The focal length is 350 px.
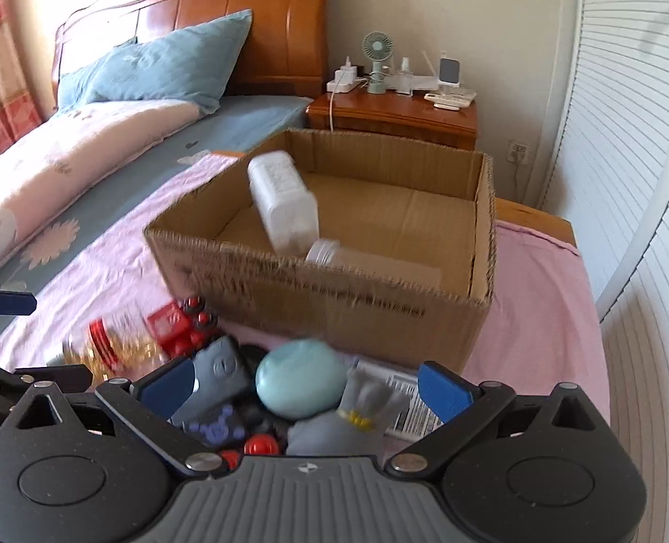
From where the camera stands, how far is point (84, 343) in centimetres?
20.4

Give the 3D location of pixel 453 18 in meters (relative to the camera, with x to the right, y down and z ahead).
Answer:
(0.417, -0.850, 0.896)

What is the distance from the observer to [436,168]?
0.377 metres

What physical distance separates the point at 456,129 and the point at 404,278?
747 mm

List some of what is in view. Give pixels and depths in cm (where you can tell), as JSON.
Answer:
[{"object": "wooden nightstand", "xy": [394, 110], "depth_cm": 87.0}, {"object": "blue pillow", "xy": [156, 68], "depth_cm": 88.9}, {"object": "black case", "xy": [221, 376], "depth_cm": 20.9}, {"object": "clear jar", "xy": [357, 259]}, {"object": "red toy", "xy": [179, 325], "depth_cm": 23.5}, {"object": "cardboard box", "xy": [319, 287], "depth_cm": 20.8}]

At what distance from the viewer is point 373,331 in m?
0.216

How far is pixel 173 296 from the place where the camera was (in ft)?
0.933

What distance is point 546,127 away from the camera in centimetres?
101.0

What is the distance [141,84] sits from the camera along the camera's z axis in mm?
905

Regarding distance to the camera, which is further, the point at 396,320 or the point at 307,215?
the point at 307,215

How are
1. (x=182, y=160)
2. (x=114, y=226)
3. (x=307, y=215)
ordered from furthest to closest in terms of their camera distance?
(x=182, y=160) > (x=114, y=226) > (x=307, y=215)

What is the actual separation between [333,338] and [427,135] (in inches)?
30.47

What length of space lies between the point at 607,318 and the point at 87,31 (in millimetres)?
2319

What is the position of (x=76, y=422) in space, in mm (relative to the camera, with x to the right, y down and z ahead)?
(-56, 33, 55)

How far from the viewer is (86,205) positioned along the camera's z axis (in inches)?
23.14

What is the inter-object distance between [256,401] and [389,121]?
831mm

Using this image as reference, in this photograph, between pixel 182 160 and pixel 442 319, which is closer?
pixel 442 319

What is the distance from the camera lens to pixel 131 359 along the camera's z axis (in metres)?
0.235
